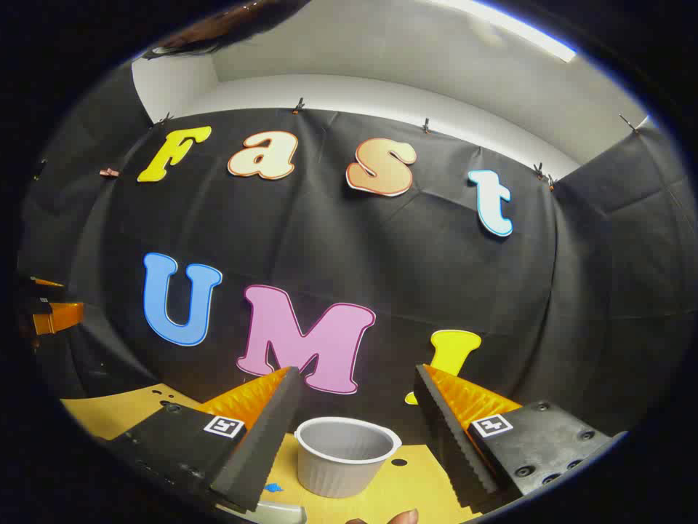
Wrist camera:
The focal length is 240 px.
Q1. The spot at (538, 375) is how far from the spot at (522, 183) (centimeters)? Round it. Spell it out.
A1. eighty-two centimetres

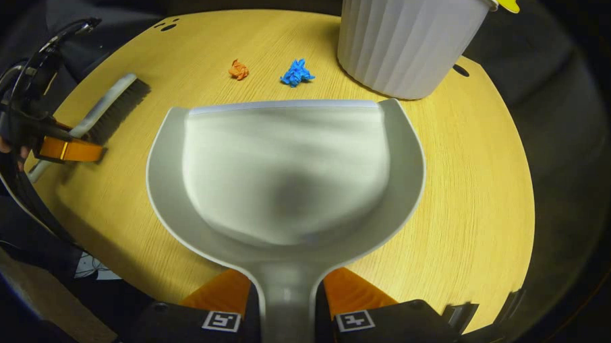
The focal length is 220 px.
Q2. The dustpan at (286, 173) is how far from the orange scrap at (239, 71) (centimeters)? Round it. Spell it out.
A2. twenty-four centimetres

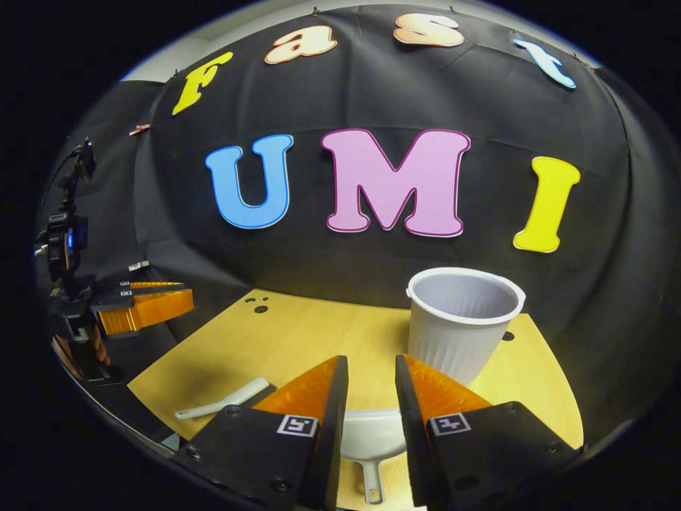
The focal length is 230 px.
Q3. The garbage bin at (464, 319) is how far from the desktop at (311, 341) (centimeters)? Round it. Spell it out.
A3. forty-seven centimetres

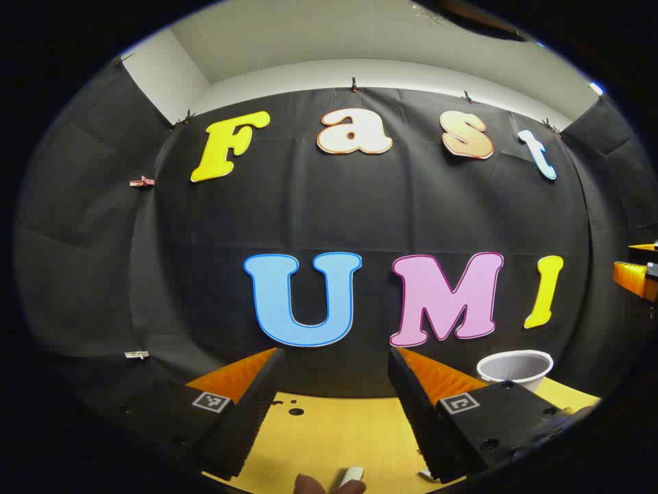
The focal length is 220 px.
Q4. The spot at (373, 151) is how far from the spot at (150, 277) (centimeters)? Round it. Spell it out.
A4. eighty-two centimetres

